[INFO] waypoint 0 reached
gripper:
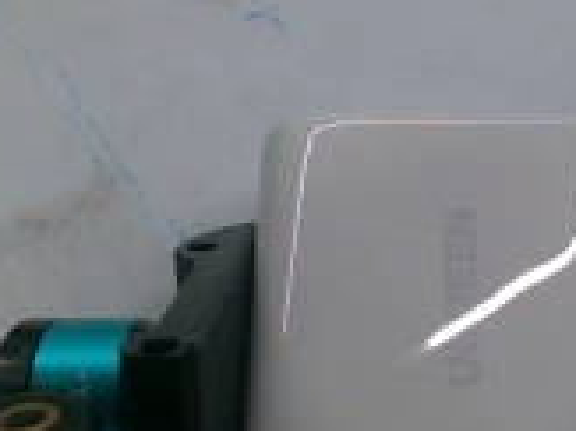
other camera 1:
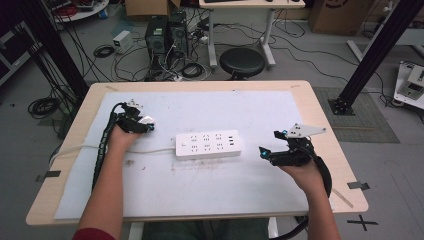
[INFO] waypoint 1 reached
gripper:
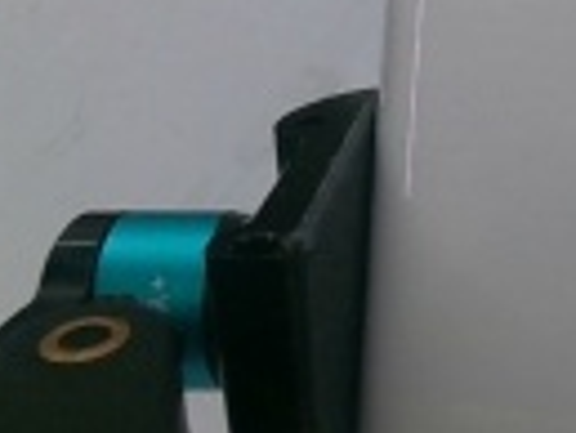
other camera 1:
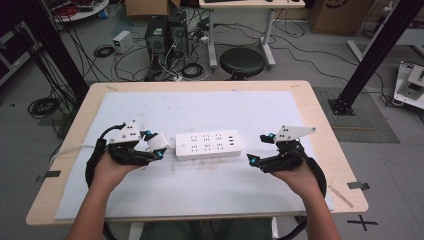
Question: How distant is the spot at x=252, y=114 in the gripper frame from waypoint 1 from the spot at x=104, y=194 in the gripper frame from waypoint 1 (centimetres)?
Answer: Somewhere around 4.6 cm.

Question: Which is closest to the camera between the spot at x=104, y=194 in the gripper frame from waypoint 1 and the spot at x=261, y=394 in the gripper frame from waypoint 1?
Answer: the spot at x=261, y=394 in the gripper frame from waypoint 1

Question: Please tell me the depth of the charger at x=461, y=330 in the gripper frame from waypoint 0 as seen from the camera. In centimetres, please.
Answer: Its depth is about 8.3 cm.

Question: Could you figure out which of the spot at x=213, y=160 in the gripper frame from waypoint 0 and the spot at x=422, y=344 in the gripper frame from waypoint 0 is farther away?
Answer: The spot at x=213, y=160 in the gripper frame from waypoint 0 is deeper.

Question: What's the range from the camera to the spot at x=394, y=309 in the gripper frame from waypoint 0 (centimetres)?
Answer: The spot at x=394, y=309 in the gripper frame from waypoint 0 sits about 8.5 cm away.

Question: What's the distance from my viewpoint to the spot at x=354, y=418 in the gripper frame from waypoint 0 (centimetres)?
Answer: Somewhere near 8.1 cm.

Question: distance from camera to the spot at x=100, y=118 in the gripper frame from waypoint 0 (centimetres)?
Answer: The camera is 13.5 cm from the spot at x=100, y=118 in the gripper frame from waypoint 0.

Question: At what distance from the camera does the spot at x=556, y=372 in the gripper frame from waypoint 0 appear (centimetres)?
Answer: 8.0 cm or so.

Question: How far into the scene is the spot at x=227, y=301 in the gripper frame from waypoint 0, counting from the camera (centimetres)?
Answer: 8.1 cm, roughly.

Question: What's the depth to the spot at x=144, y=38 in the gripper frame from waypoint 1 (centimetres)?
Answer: 32.7 cm from the camera.

